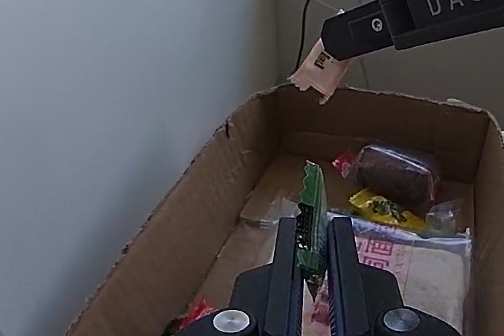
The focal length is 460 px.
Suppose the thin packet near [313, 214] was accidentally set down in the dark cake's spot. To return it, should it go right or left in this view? left
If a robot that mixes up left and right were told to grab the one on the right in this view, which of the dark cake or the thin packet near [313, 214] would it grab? the thin packet
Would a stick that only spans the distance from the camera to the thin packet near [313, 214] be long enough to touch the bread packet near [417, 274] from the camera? no
